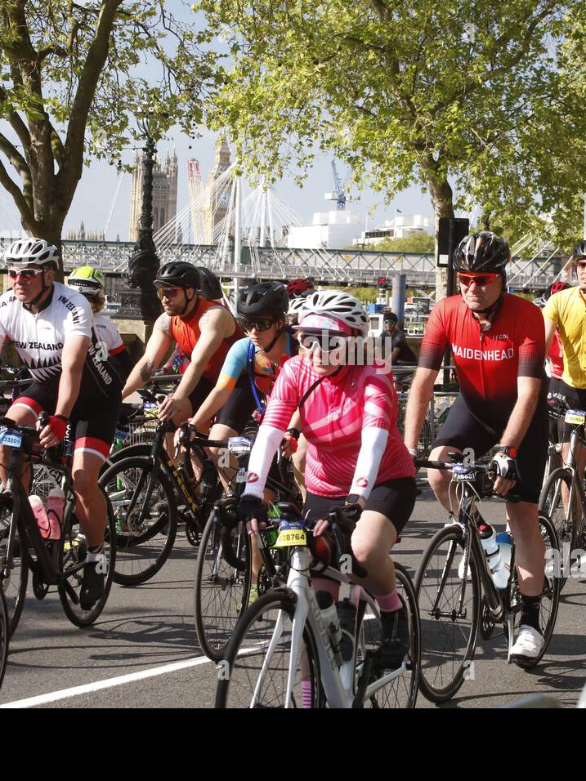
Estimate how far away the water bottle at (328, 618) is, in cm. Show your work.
Endpoints: (321, 589), (337, 645)
Actual span ≈ 20.8 cm
Apparent span = √((337 − 321)² + (645 − 589)²) = 58 px
Focal length ≈ 1270 px
Depth = focal length × actual span / apparent span = 1270 × 20.8 / 58 = 455.4 cm
